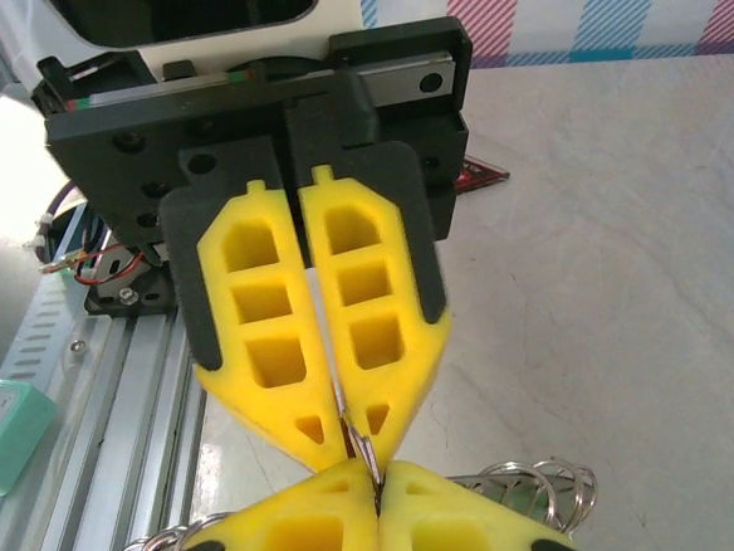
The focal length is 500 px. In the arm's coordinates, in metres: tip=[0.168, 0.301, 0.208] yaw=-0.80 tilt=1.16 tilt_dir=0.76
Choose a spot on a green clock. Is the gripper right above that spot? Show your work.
Green clock: at (14, 414)
Spot straight below the gripper: below the picture
Offset right in the picture: about -0.209 m
Offset up in the picture: about 0.104 m
Picture right, in the arm's axes = (cos(yaw), sin(yaw)) = (cos(-0.80), sin(-0.80)) = (0.697, -0.717)
Picture up, in the arm's axes = (-sin(yaw), cos(yaw)) = (0.717, 0.697)
Move = offset right * picture right + offset up * picture up = -0.209 * (0.697, -0.717) + 0.104 * (0.717, 0.697) = (-0.071, 0.222) m
Target = tip + move = (0.168, 0.301) + (-0.071, 0.222) = (0.097, 0.523) m
Distance to move = sqrt((-0.071)^2 + 0.222^2) = 0.233 m
Lined up (within 0.02 m)? 0.233 >= 0.02, so no
